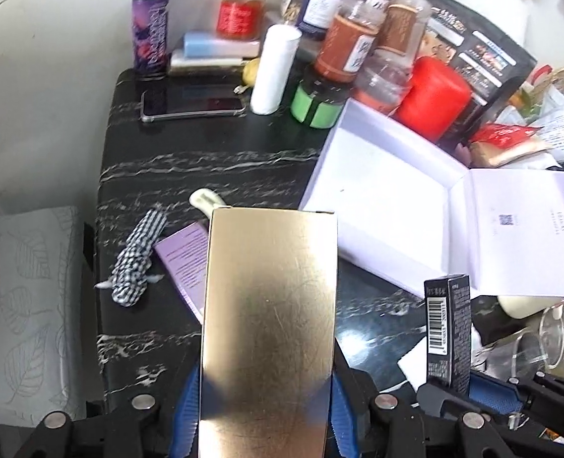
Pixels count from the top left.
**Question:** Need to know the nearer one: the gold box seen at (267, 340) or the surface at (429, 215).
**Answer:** The gold box seen at (267, 340).

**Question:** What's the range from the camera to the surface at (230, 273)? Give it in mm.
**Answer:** 95 mm.

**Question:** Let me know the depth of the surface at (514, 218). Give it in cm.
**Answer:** 31.7 cm.

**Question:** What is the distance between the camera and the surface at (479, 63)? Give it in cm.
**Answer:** 38.3 cm.

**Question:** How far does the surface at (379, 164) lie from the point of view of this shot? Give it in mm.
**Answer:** 427 mm.

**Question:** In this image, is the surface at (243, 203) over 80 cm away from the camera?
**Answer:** No.

